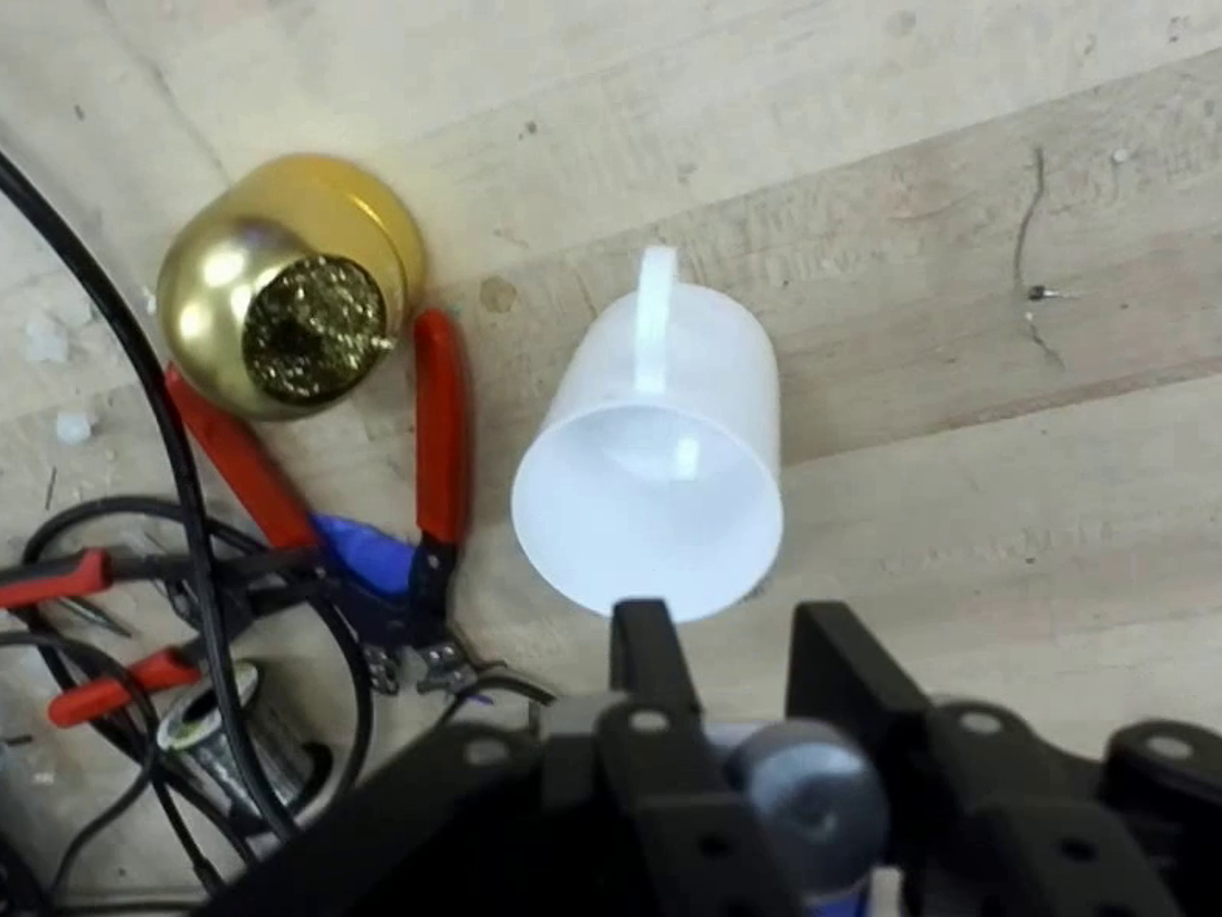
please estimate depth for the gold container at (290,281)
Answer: Roughly 0.309 m
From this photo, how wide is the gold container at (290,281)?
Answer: Roughly 0.084 m
